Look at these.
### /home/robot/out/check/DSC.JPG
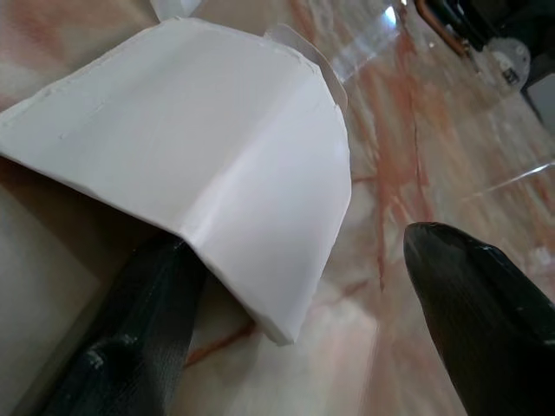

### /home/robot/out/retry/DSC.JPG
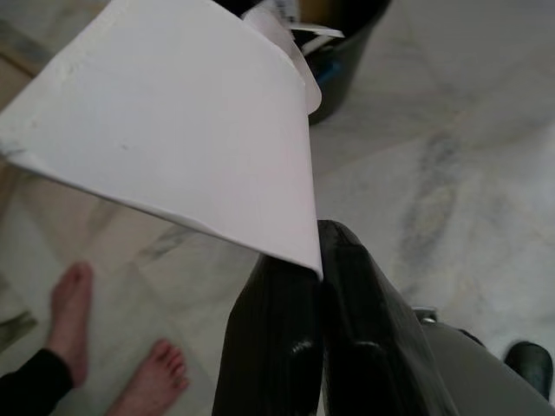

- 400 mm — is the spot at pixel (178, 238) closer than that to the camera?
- No.
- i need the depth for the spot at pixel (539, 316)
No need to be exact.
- 603 mm.
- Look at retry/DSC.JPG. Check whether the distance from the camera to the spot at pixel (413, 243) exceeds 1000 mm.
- No.
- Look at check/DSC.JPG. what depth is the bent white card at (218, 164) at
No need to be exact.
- 90 mm.
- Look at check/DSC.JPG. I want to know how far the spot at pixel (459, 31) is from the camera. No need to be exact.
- 480 mm.
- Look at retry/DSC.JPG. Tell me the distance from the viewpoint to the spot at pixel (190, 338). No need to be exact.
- 687 mm.
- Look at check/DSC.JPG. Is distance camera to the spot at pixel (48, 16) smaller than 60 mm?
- No.
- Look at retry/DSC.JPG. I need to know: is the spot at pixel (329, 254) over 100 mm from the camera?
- No.
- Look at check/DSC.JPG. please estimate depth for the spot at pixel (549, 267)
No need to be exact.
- 331 mm.
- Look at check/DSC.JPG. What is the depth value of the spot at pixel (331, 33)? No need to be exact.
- 244 mm.
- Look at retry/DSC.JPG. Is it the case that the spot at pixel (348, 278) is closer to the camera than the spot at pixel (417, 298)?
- Yes.
